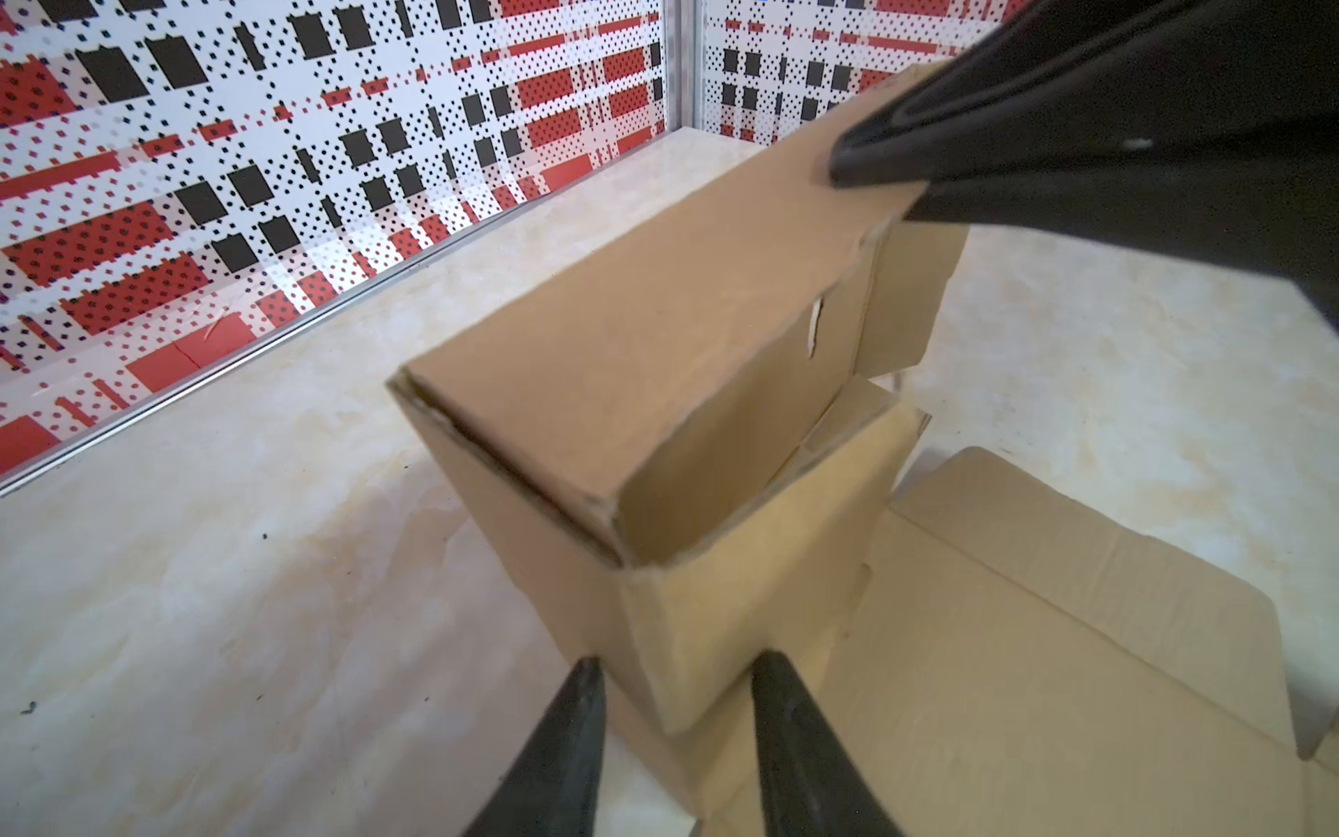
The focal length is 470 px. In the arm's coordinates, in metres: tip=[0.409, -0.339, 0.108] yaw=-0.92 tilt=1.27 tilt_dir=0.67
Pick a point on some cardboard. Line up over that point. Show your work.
Cardboard: at (648, 381)
Where the gripper would land: (675, 686)
Offset right in the image ≈ -0.002 m
Offset up in the image ≈ 0.018 m
Image right, in the arm's axes = (cos(yaw), sin(yaw)) = (cos(-0.92), sin(-0.92)) = (0.606, -0.796)
Image up, in the arm's axes = (-sin(yaw), cos(yaw)) = (0.796, 0.606)
Move = offset right × image right + offset up × image up = -0.002 × (0.606, -0.796) + 0.018 × (0.796, 0.606) = (0.013, 0.012) m
Target = tip + move = (0.409, -0.339) + (0.013, 0.012) = (0.422, -0.327) m
Length of the move = √(0.013² + 0.012²) = 0.018 m
Lined up before moving (within 0.02 m)? 0.018 < 0.02, so yes
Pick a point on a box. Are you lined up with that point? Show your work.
Box: at (1053, 687)
Where the gripper would land: (675, 686)
Offset right in the image ≈ 0.140 m
Offset up in the image ≈ 0.028 m
Image right, in the arm's axes = (cos(yaw), sin(yaw)) = (cos(-0.92), sin(-0.92)) = (0.606, -0.796)
Image up, in the arm's axes = (-sin(yaw), cos(yaw)) = (0.796, 0.606)
Move = offset right × image right + offset up × image up = 0.140 × (0.606, -0.796) + 0.028 × (0.796, 0.606) = (0.107, -0.094) m
Target = tip + move = (0.409, -0.339) + (0.107, -0.094) = (0.516, -0.433) m
Length of the move = √(0.107² + (-0.094)²) = 0.142 m
Lined up (within 0.02 m)? 0.142 ≥ 0.02, so no
